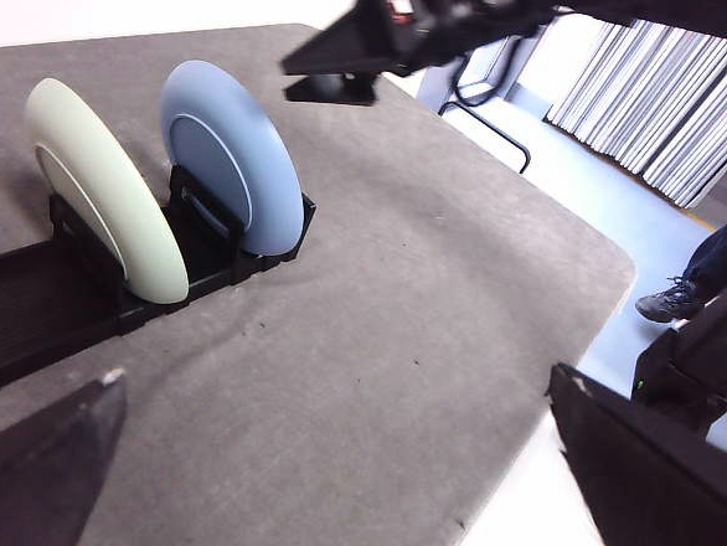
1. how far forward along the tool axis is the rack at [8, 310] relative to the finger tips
roughly 0.315 m
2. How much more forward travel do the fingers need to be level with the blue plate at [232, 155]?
roughly 0.364 m
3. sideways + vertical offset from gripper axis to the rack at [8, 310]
0.275 m to the left, 0.141 m down
